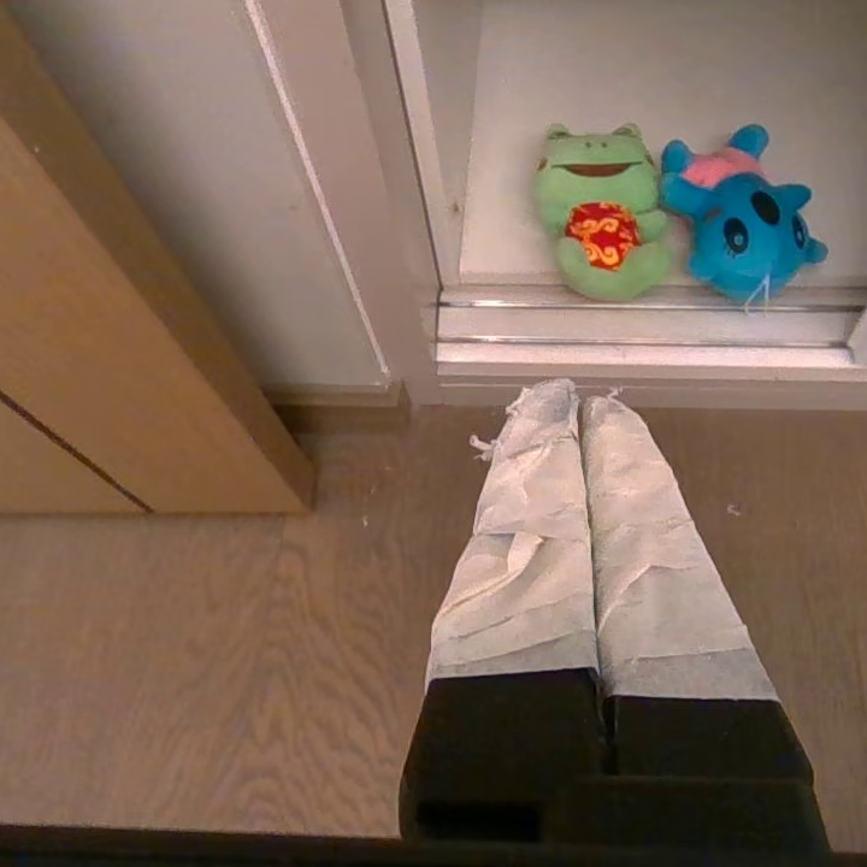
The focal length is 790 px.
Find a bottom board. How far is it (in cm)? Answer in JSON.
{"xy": [690, 86], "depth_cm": 88.9}
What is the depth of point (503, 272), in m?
0.80
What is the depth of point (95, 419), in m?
0.57
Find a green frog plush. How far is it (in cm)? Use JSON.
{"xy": [602, 214], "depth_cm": 72.8}
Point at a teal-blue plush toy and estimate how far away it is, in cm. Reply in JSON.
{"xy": [743, 224], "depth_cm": 69.1}
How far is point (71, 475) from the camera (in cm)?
67.0
